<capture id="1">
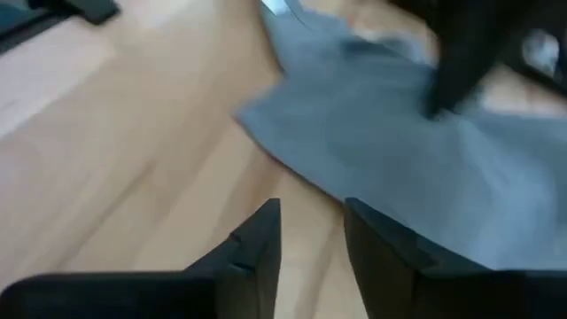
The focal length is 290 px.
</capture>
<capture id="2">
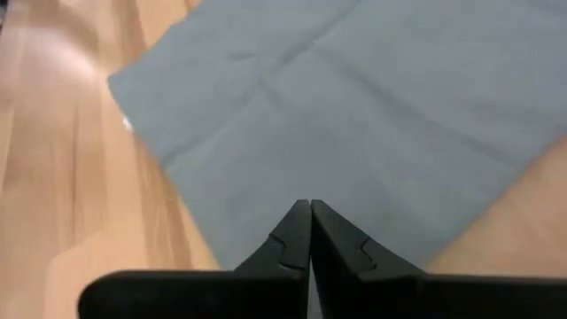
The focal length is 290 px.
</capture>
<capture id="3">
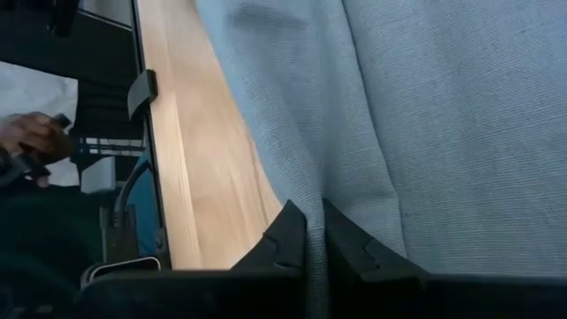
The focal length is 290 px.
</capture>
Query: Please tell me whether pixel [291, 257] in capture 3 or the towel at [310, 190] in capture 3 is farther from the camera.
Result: It would be the towel at [310, 190] in capture 3.
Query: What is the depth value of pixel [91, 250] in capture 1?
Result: Maybe 12.9 cm.
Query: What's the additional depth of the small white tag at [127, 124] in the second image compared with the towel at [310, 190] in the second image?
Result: Depth difference is 6.3 cm.
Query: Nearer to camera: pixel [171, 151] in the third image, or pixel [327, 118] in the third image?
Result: Pixel [327, 118] in the third image is closer to the camera.
